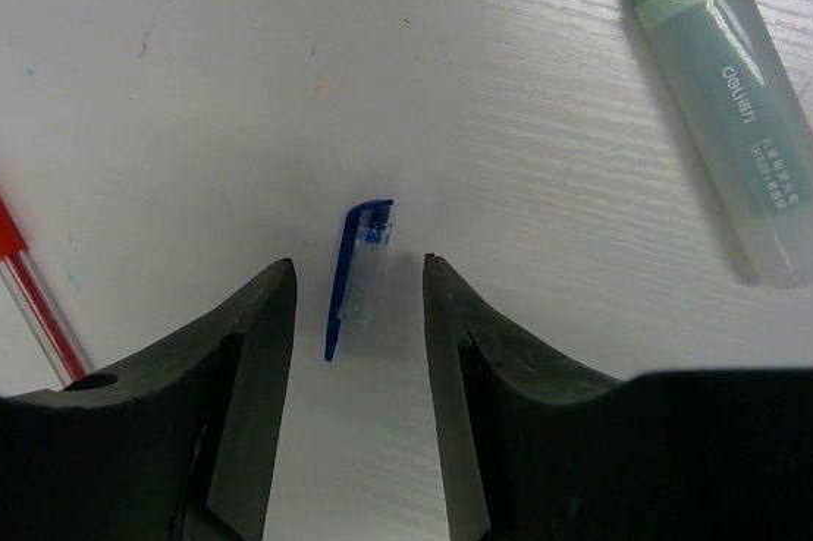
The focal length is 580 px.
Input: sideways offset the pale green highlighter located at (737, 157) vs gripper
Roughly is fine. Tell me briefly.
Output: From here, 92 millimeters right.
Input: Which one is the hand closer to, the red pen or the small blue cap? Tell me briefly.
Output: Looks like the small blue cap.
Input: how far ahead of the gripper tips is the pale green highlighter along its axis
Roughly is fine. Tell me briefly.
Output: Around 15 millimeters to go.
